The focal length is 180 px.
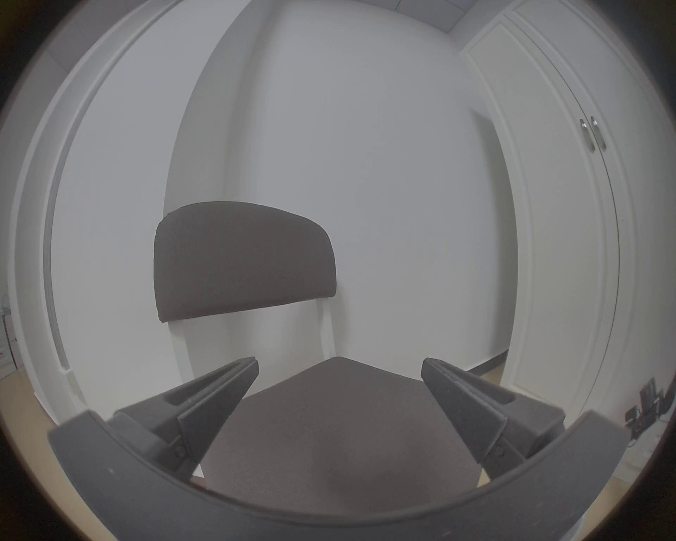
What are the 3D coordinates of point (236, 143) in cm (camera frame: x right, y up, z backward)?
(-36.1, 44.9, -50.6)

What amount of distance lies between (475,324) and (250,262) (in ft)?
3.229

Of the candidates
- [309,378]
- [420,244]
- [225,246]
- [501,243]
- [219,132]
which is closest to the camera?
[225,246]

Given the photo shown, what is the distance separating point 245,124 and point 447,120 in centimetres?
94.4

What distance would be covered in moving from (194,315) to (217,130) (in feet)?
1.797

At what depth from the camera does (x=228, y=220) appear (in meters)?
0.284

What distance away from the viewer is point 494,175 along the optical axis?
75.3 centimetres

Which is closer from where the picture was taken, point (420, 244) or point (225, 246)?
point (225, 246)

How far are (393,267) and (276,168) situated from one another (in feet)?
1.745

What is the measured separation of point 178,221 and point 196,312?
0.145m

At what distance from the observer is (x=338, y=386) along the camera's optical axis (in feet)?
1.051

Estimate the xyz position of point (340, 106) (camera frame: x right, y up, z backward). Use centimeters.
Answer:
(0.8, 66.3, -57.4)

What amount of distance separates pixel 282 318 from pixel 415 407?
448mm

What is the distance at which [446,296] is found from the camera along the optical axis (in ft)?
2.286

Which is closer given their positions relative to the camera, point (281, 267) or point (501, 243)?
point (281, 267)

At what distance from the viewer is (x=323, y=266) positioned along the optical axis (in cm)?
43.7

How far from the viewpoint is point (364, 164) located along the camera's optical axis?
1.979 ft

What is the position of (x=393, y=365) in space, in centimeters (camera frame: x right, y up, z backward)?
(22.0, -37.5, -65.9)

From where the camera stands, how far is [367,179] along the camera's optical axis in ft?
1.995

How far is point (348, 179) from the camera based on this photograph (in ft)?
1.949

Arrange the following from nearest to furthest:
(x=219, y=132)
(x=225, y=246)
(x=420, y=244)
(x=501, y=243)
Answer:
(x=225, y=246), (x=219, y=132), (x=420, y=244), (x=501, y=243)

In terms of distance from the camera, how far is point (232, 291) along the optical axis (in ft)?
0.908

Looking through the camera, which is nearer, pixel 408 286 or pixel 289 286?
pixel 289 286
